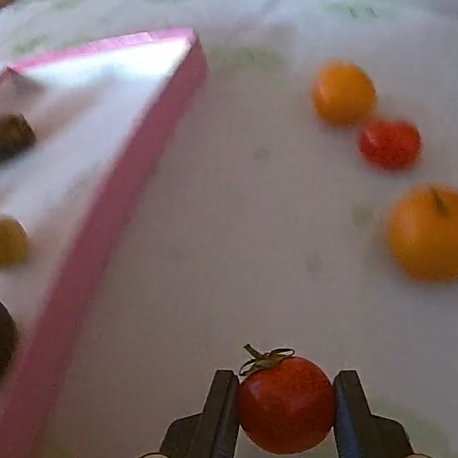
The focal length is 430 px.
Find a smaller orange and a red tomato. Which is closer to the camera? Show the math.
Smaller orange: at (342, 95), depth ≈ 21.2 cm
Red tomato: at (284, 399), depth ≈ 10.7 cm
Compare the depths: 10.7 < 21.2
Closer to the camera: red tomato
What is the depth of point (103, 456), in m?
0.144
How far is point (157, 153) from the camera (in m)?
0.225
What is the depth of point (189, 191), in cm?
21.4
